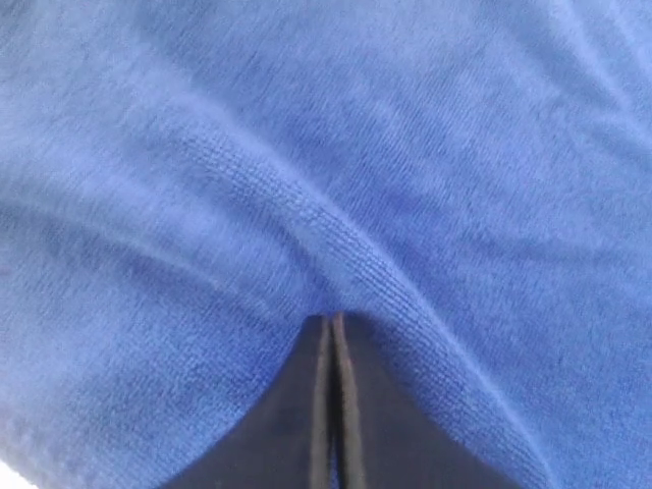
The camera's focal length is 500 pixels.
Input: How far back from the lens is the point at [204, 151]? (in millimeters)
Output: ~110mm.
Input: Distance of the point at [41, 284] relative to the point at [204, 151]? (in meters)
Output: ~0.043m.
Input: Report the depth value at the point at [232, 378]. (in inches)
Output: ~4.1in.
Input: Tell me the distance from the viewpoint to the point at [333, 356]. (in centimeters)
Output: ~9.7cm.
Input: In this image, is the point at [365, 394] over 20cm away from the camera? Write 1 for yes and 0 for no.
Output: 0
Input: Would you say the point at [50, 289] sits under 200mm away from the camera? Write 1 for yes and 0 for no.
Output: 1
